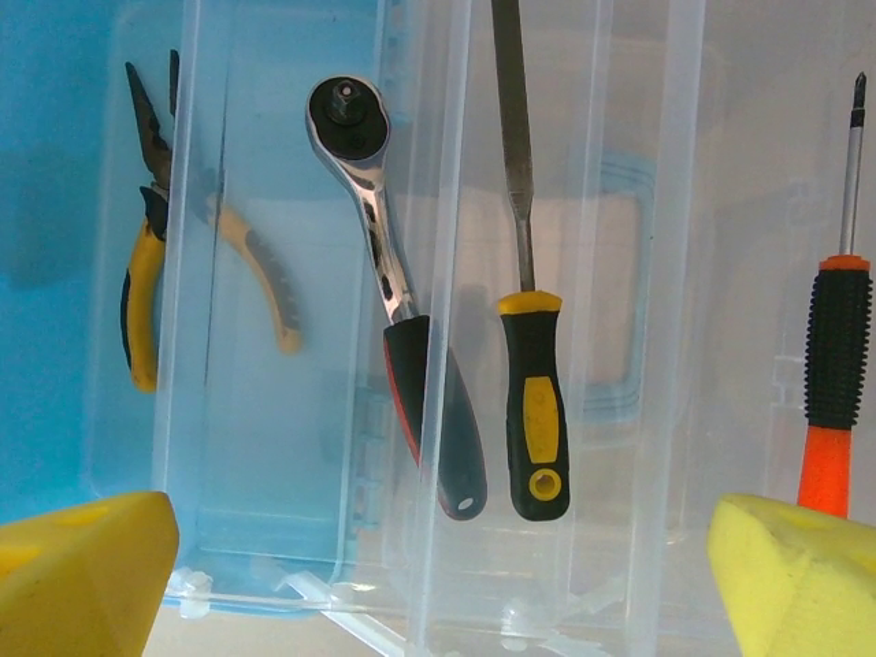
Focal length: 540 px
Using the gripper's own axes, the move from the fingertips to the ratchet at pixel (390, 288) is 1.7 centimetres left, 0.4 centimetres up and 9.6 centimetres forward.
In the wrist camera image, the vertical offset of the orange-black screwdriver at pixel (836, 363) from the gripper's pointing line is 0.1 centimetres up.
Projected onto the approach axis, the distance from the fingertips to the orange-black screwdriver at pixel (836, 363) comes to 5.4 centimetres.
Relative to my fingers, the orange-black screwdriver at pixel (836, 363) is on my right.
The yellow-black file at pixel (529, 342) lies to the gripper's right.
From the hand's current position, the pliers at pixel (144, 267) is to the left.
